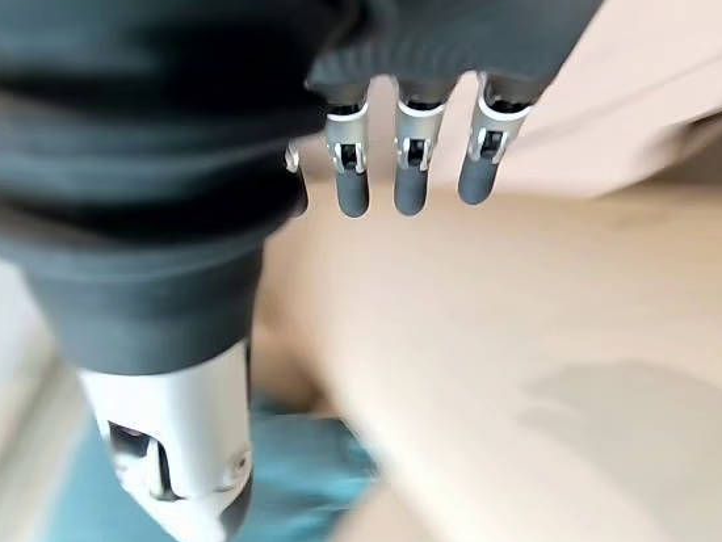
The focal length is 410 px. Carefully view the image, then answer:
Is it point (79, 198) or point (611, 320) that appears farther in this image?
point (611, 320)

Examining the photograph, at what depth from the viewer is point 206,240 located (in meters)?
0.060

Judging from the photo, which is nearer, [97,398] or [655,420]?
[97,398]

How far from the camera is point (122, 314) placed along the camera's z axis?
6.4cm

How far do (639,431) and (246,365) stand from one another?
189 mm

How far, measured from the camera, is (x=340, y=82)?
7.9 cm

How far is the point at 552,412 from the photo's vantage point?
227 mm

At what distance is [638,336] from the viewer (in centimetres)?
21.2

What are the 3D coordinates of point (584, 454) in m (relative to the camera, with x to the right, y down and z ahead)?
(0.110, 0.091, 0.208)

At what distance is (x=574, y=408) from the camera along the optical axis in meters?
0.219

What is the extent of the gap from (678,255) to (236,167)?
0.235m

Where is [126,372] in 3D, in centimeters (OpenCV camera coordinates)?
(-4.2, 1.8, 7.2)

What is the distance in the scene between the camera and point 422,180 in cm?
17.3

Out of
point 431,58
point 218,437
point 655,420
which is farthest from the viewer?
point 655,420

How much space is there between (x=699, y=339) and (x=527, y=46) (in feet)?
0.598

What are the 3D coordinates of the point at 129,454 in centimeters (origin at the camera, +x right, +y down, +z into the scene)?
(-5.4, 4.3, 9.1)

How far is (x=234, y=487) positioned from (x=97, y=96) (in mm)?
102

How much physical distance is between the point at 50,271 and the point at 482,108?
12.8 cm

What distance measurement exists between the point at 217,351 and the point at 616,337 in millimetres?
212

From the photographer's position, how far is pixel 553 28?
72mm

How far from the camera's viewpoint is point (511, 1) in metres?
0.066

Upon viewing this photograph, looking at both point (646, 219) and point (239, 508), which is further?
point (646, 219)

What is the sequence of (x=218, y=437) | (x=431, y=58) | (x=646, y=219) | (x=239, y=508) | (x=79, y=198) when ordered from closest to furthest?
(x=79, y=198)
(x=431, y=58)
(x=218, y=437)
(x=239, y=508)
(x=646, y=219)
